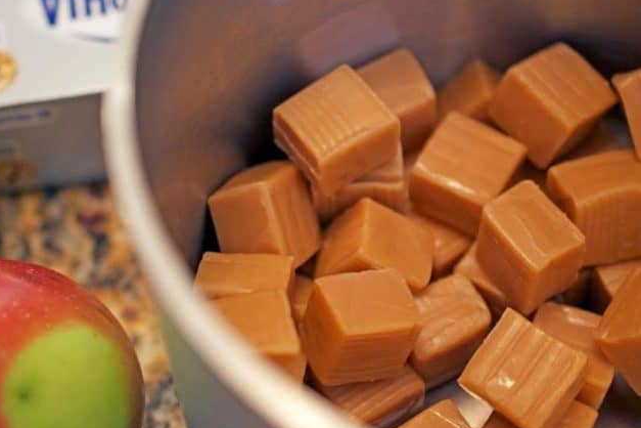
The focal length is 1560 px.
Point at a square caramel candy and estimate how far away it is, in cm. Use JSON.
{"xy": [525, 375], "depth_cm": 29.0}
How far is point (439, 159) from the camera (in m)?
0.319
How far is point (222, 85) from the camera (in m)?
0.309
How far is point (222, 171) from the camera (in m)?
0.319
